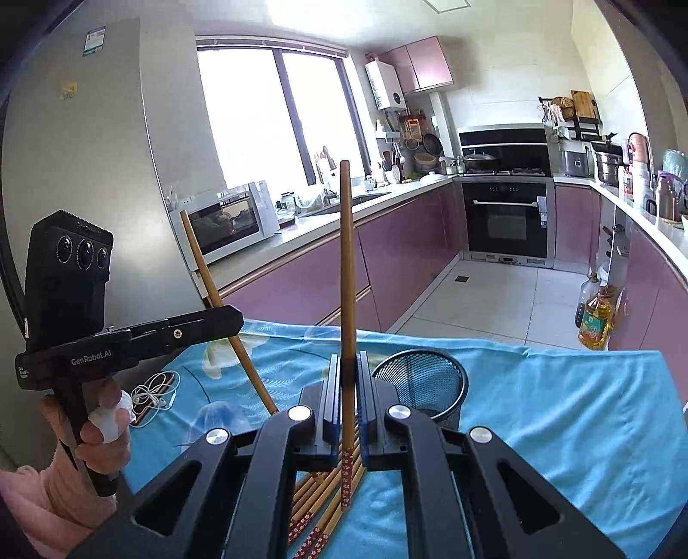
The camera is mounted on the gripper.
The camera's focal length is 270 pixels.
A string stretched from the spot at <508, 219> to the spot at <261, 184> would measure 1.93 metres.
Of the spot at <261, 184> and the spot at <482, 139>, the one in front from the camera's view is the spot at <261, 184>.
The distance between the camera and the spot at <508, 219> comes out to 1.85 metres.
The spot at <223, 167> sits 1.29 metres from the camera.
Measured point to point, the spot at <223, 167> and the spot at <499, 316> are 1.92 metres apart.
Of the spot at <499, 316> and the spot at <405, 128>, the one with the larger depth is the spot at <405, 128>.
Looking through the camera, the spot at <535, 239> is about 1.76 metres away.
